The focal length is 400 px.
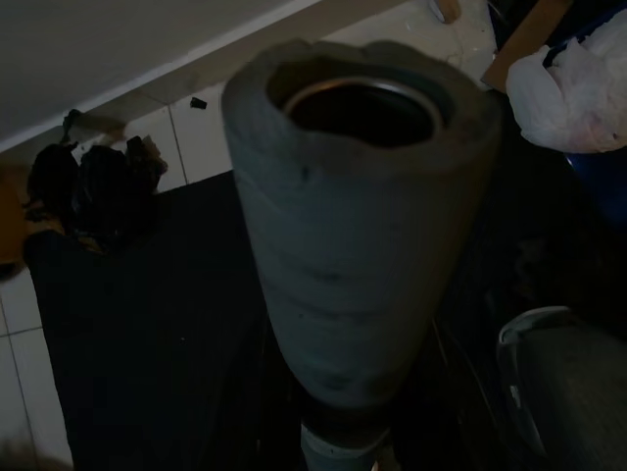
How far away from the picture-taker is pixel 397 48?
0.06 metres

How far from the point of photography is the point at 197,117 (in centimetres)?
77.7

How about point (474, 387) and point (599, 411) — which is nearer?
point (474, 387)

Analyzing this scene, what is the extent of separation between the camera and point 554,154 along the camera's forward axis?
0.59m

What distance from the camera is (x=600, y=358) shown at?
0.690 ft

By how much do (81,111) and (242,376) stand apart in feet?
2.76

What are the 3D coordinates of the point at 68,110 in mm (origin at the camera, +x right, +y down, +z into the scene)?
(-466, -232, 741)

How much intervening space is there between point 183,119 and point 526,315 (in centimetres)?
70.2

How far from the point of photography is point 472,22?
0.62 meters

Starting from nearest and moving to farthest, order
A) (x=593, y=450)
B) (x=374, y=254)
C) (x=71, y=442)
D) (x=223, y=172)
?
(x=374, y=254), (x=593, y=450), (x=223, y=172), (x=71, y=442)

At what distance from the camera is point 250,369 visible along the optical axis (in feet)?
0.21

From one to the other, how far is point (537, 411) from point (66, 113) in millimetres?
858

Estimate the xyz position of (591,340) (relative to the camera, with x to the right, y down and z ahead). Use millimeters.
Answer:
(160, 62, 231)

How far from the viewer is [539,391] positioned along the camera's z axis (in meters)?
0.23

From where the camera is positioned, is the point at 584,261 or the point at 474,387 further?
the point at 584,261

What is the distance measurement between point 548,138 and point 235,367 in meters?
0.54

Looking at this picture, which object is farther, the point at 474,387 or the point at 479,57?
the point at 479,57

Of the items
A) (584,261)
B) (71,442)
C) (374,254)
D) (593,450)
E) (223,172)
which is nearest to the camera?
(374,254)

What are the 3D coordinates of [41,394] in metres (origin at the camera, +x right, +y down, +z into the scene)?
(-0.644, 0.375, 0.925)

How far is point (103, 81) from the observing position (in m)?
0.68

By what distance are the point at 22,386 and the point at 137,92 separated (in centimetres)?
75.8

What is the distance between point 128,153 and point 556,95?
2.415ft

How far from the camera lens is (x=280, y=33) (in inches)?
24.97
